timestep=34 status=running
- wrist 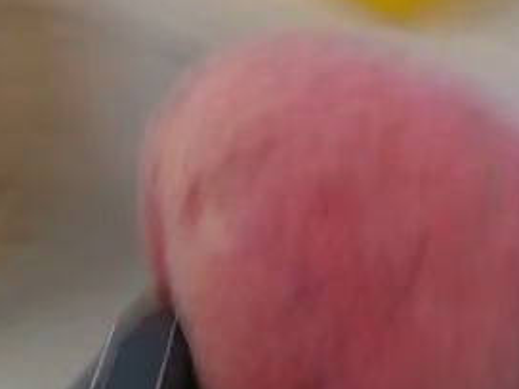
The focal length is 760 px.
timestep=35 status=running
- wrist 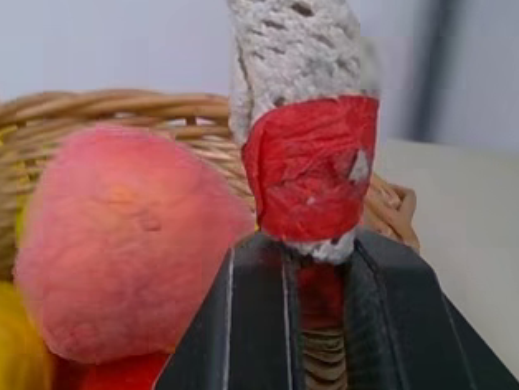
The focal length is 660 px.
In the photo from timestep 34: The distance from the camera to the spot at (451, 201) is 3 in.
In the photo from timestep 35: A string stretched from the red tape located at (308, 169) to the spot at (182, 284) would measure 4 in.
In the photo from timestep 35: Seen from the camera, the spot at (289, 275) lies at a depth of 3 in.
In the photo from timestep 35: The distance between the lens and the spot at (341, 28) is 3 in.
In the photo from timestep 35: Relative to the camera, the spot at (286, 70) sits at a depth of 3 in.
